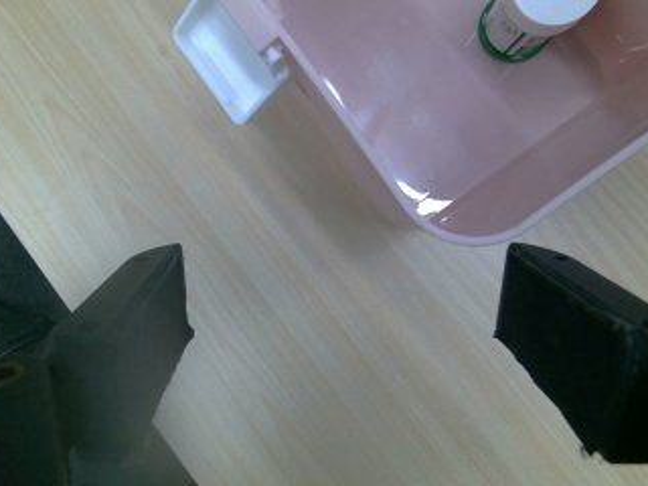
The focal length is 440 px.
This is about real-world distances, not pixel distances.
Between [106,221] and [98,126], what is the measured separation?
0.197 feet

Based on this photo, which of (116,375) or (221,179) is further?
(221,179)

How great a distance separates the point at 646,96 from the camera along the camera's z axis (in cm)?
20.6

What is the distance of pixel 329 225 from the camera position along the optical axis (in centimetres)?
26.5

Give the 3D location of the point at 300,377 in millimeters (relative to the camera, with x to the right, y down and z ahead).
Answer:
(-15, 83, 271)

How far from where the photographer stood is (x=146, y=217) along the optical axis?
270 mm

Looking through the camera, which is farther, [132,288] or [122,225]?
[122,225]

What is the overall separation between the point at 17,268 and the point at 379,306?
1.014 feet

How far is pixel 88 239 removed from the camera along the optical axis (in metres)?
0.272

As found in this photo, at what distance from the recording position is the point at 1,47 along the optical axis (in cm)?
27.0

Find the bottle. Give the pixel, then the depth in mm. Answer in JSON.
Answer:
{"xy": [527, 21], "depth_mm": 204}

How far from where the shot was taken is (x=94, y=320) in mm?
67

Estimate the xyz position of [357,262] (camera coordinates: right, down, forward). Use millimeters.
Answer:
(20, 12, 266)

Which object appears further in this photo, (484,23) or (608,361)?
(484,23)

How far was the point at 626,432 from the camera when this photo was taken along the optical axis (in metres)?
0.070

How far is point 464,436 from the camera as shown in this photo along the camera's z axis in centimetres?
26.7

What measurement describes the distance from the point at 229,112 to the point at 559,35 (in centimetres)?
20.0
